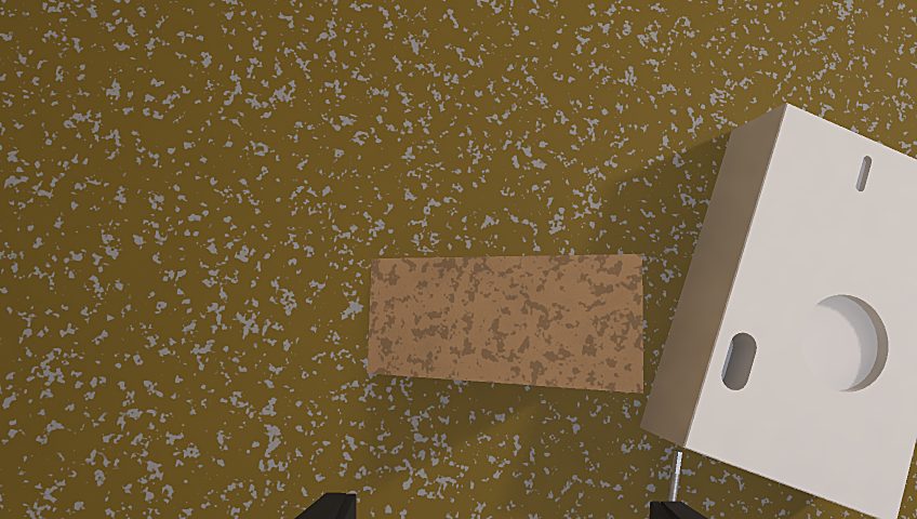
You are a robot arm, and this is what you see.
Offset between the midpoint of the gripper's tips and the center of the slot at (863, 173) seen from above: 0.211 metres
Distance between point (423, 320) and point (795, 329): 0.157 metres
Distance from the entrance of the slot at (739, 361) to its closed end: 0.016 metres
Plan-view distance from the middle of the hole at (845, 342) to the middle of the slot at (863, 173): 0.075 metres
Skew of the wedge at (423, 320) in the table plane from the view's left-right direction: 1 degree
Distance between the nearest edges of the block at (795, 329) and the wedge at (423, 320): 0.032 metres
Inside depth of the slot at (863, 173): 0.003 metres
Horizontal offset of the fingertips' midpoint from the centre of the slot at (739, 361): 0.120 metres
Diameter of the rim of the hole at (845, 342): 0.041 metres
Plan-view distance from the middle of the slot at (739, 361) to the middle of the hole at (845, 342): 0.050 metres
